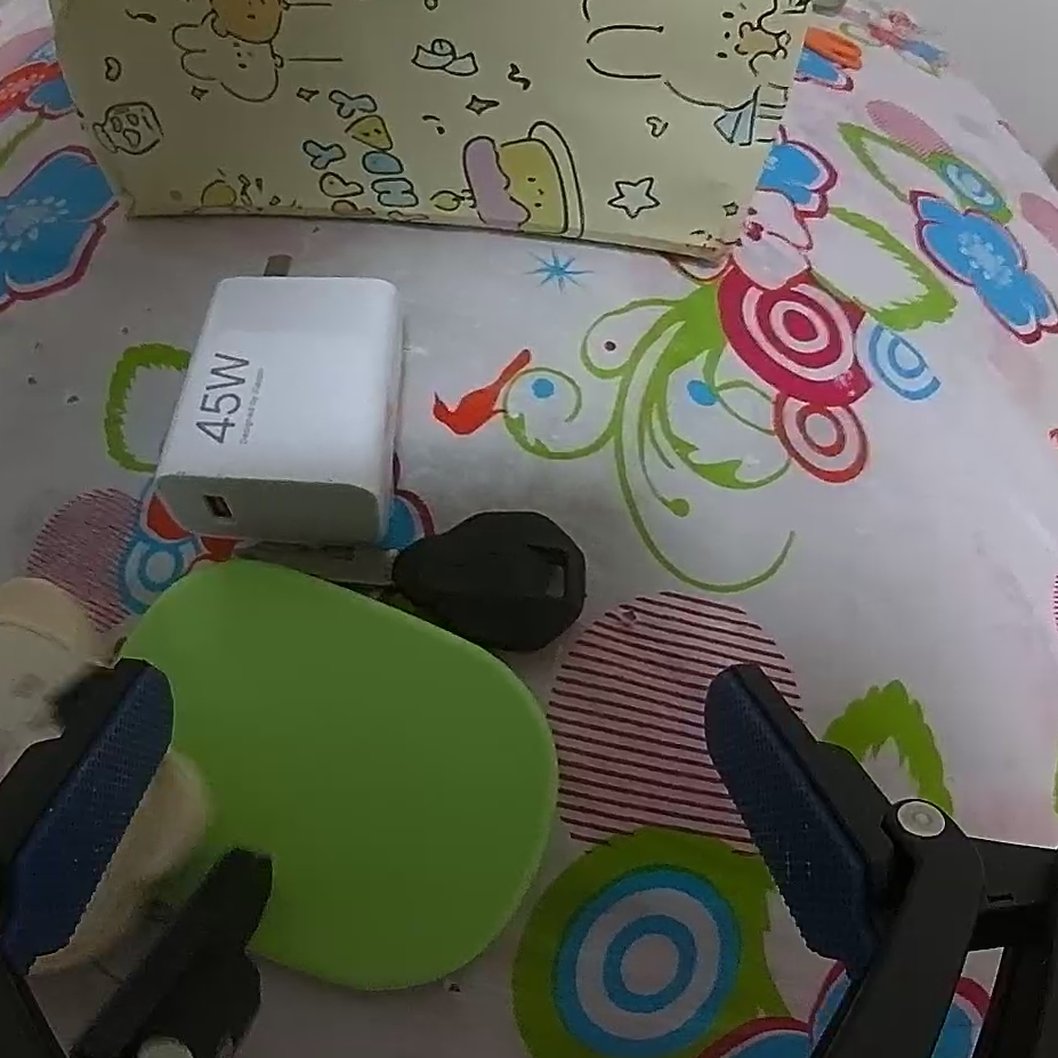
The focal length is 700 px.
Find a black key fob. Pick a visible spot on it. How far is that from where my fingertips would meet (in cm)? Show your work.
Where the fingertips would meet: pixel (444, 669), depth ≈ 12.9 cm
Black key fob: pixel (502, 582), depth ≈ 14.0 cm
Forward = object depth - fingertip depth = 14.0 - 12.9 = 1.1 cm
Right of the fingertips ≈ 1.2 cm
Down from the fingertips ≈ -1.5 cm
Straight-line distance = √(forward² + right² + down²) = √(1.1² + 1.2² + (-1.5)²) = 2.2 cm
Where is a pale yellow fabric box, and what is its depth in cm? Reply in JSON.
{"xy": [529, 41], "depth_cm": 14.1}
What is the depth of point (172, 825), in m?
0.107
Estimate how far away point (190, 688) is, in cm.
12.6
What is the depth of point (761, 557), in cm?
15.0
